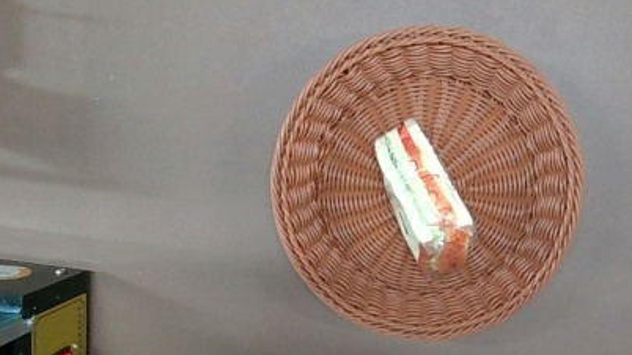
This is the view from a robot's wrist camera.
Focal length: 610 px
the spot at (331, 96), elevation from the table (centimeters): 3
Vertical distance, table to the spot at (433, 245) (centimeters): 13
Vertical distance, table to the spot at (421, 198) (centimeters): 11
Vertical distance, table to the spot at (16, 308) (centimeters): 12
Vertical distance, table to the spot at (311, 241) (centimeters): 3
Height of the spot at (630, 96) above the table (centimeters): 0
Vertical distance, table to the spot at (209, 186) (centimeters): 0
